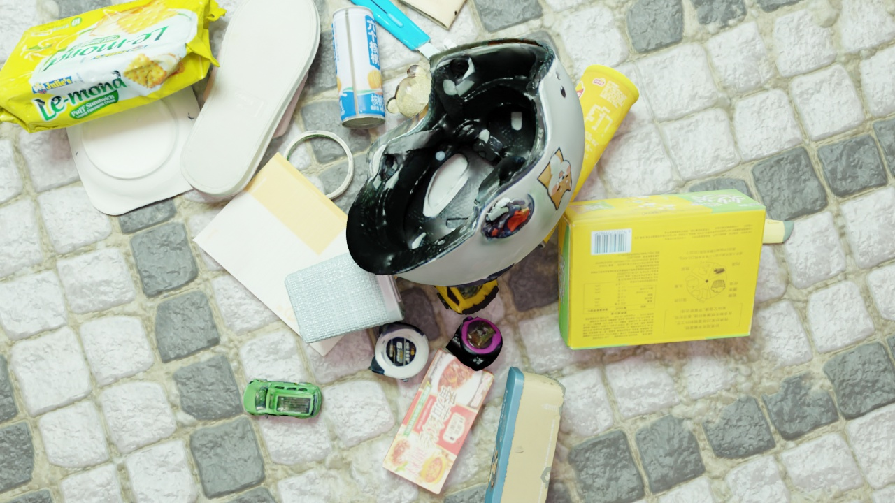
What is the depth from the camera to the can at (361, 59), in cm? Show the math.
Edges: (352, 6), (364, 129)
Actual size across the view ≈ 14.7 cm
Size in pixels = √((364 - 352)² + (129 - 6)²) = 124 px
Focal length ≈ 640 px
Distance from the camera = focal length × actual size / size in pixels = 640 × 14.7 / 124 = 75.9 cm
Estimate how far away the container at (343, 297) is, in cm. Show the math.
Edges: (292, 306), (394, 281)
Actual size across the view ≈ 11.8 cm
Size in pixels = √((394 - 292)² + (306 - 281)²) = 105 px
Distance from the camera = focal length × actual size / size in pixels = 640 × 11.8 / 105 = 71.9 cm
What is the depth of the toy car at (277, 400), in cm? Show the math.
Edges: (243, 396), (322, 401)
Actual size across the view ≈ 9.3 cm
Size in pixels = √((322 - 243)² + (401 - 396)²) = 79 px
Distance from the camera = focal length × actual size / size in pixels = 640 × 9.3 / 79 = 75.3 cm
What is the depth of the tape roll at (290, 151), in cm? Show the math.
Edges: (294, 138), (348, 187)
Actual size across the view ≈ 8.8 cm
Size in pixels = √((348 - 294)² + (187 - 138)²) = 73 px
Distance from the camera = focal length × actual size / size in pixels = 640 × 8.8 / 73 = 77.2 cm
